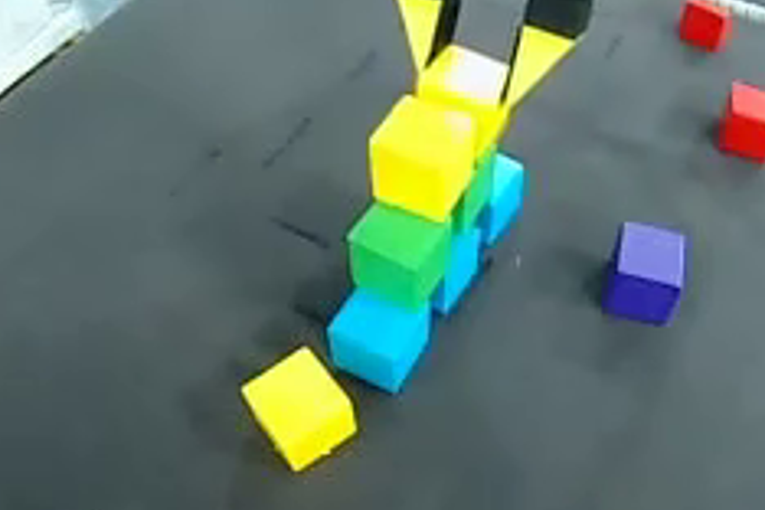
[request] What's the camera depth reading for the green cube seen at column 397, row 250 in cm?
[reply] 25.1 centimeters or so.
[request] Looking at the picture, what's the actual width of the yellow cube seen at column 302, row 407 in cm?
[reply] I'd say 3.1 centimeters.
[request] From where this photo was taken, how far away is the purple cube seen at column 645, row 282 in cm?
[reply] Roughly 27.2 centimeters.
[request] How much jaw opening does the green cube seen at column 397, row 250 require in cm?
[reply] Approximately 3.6 centimeters.
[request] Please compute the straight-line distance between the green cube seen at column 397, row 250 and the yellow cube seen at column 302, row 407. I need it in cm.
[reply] Just about 6.7 centimeters.
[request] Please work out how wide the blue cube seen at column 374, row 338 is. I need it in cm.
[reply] Looks like 3.6 centimeters.
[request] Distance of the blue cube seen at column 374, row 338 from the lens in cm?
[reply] Somewhere near 26.3 centimeters.
